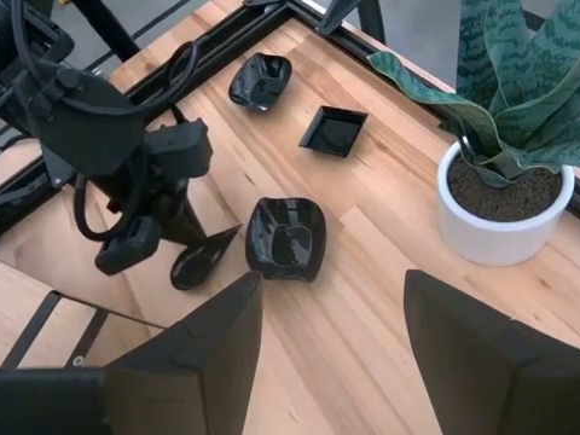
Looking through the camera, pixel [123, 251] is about 12.3 inches away.
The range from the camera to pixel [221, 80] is 22.7 inches.
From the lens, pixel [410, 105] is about 17.5 inches away.
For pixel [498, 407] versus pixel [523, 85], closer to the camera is pixel [498, 407].
